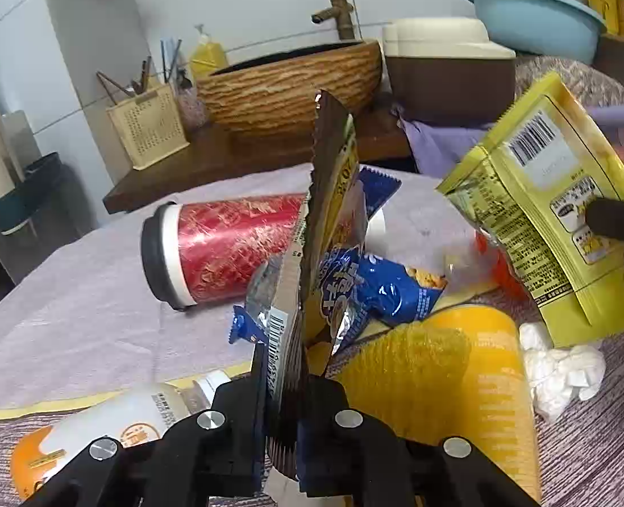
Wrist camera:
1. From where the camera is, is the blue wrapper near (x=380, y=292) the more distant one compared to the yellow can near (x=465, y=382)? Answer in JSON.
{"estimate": true}
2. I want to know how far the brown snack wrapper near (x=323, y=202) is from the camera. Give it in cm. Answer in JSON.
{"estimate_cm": 9.3}
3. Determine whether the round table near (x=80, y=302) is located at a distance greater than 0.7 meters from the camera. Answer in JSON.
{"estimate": false}
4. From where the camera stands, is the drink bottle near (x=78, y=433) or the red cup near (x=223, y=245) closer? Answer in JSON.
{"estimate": "drink bottle"}
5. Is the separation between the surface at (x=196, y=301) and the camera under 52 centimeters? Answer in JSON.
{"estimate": true}
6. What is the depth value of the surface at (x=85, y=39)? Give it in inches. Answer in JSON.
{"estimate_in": 20.5}
